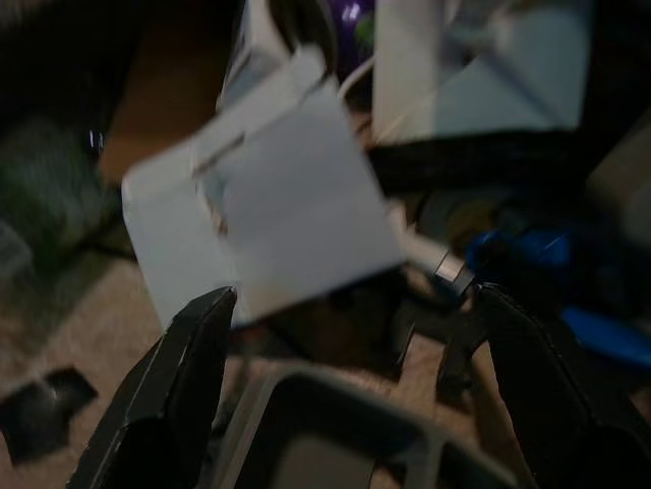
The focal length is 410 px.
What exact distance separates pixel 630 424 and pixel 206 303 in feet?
0.27

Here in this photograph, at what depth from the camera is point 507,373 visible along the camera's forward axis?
0.09 metres

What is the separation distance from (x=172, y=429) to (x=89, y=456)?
0.01m

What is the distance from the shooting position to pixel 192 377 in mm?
77

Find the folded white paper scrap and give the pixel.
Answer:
[280, 199]

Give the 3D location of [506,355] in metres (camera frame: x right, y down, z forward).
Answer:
(0.041, 0.025, 0.094)

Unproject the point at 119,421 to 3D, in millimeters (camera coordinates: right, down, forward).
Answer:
(-33, 28, 66)

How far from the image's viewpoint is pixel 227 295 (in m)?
0.10

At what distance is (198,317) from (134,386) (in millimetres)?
20

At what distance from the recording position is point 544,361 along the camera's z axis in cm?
7.8

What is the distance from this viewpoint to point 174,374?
7.2cm

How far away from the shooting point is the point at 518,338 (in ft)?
0.29

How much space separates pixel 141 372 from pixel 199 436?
0.02 meters

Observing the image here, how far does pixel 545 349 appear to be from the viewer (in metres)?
0.08

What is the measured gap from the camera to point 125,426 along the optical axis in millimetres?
64
